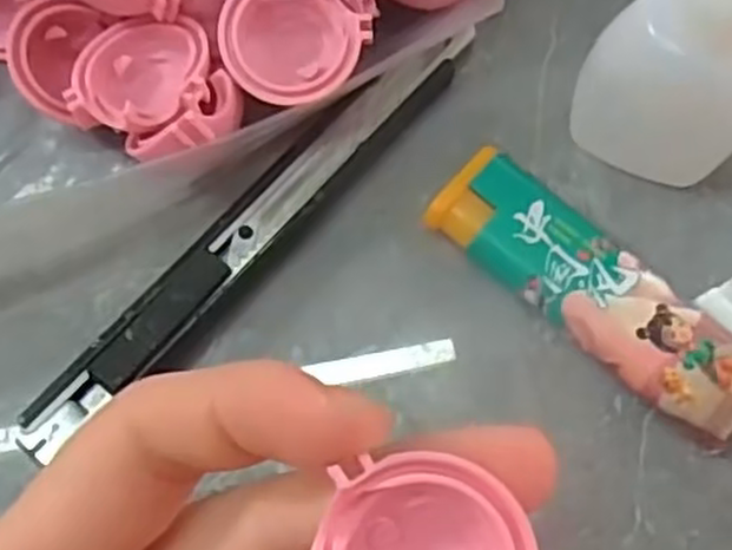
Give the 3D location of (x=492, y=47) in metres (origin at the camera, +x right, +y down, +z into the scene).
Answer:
(0.031, -0.055, 0.220)

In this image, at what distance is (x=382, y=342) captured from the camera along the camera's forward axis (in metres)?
0.199

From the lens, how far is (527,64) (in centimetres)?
21.8

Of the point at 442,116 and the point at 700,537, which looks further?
the point at 442,116

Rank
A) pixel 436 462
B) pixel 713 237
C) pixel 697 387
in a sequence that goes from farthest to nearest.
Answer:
pixel 713 237, pixel 697 387, pixel 436 462

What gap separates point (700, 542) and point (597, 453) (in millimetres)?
27

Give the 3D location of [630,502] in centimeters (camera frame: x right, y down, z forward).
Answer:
(5.5, 4.8, 18.9)

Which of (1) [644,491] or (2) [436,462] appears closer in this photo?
(2) [436,462]

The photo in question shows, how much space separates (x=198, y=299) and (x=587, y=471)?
0.295ft

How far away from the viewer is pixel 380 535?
125 mm

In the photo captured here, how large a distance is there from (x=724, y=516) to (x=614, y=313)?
48 millimetres

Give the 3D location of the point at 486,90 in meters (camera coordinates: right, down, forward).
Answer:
(0.029, -0.044, 0.216)

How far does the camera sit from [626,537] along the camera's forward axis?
0.613 feet

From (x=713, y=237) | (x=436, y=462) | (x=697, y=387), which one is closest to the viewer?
(x=436, y=462)

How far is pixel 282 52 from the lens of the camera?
200 millimetres

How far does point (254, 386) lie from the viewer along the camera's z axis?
12.2cm

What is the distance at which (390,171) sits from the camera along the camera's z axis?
209 millimetres

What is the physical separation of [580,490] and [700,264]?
0.058m

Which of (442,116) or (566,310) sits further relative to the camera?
(442,116)

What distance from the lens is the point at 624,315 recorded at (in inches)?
7.45

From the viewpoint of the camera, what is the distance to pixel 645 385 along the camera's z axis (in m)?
0.187

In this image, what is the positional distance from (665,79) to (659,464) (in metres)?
0.080
